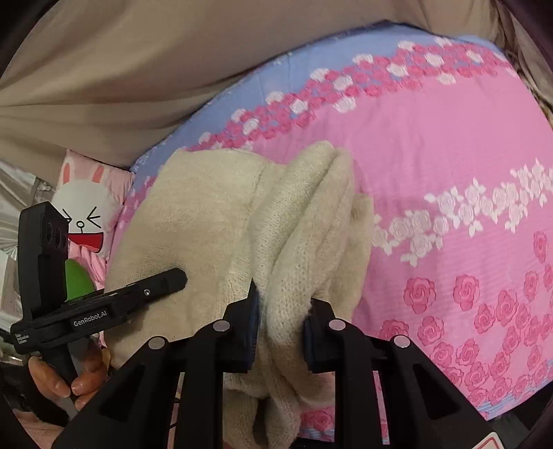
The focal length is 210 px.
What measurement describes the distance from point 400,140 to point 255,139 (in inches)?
8.78

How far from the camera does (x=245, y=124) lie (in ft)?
1.151

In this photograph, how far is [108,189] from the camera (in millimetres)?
566

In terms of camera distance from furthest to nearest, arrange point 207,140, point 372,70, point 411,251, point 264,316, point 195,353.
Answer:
point 207,140 > point 372,70 > point 411,251 > point 264,316 > point 195,353

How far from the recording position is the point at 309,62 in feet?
1.004

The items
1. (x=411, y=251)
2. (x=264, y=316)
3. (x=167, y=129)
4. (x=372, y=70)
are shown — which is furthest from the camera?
(x=167, y=129)

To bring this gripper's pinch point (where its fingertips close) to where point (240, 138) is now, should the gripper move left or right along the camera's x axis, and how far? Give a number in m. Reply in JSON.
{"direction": "left", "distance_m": 0.067}

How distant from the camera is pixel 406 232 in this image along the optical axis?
190mm

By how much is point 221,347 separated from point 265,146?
0.295 m

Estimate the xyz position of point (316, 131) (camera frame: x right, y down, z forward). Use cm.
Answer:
(5.3, -13.8, 26.6)

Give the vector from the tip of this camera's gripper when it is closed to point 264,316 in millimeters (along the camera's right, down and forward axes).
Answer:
(-7, 5, -31)

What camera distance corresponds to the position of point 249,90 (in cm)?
37.7

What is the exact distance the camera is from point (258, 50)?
1.073ft

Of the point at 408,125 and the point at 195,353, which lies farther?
the point at 408,125

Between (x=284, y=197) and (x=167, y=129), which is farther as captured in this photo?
(x=167, y=129)

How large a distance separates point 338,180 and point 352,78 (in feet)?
0.887

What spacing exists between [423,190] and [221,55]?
45.6cm

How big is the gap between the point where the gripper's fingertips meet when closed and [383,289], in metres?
0.122

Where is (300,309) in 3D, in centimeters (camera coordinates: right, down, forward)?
(1.0, 3.4, 9.0)

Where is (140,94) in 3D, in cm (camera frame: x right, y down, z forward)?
(-35.2, -35.3, 37.4)

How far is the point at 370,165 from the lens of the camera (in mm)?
219

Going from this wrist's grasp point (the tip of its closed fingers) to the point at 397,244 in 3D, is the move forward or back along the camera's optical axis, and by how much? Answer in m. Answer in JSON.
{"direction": "forward", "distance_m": 0.062}

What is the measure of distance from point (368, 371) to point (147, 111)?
667 mm

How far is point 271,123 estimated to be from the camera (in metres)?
0.315

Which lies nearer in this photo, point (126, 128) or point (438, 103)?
point (438, 103)

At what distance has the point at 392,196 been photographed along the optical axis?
0.202 meters

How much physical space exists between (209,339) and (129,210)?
0.707 metres
